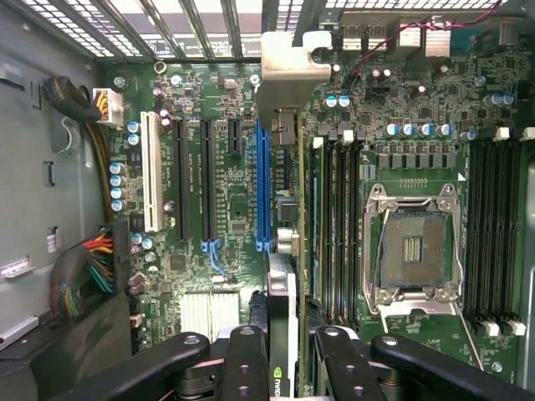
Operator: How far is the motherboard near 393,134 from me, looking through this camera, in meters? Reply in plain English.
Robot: The estimated depth of the motherboard near 393,134 from the camera is 0.24 meters.
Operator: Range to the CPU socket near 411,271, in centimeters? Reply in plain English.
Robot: The distance from the camera to the CPU socket near 411,271 is 26 centimeters.
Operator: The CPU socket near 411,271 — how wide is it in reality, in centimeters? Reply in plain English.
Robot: The CPU socket near 411,271 has a width of 8 centimeters.
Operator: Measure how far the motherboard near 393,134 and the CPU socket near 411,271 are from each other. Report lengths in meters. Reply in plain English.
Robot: A straight line from the motherboard near 393,134 to the CPU socket near 411,271 would be 0.11 meters long.
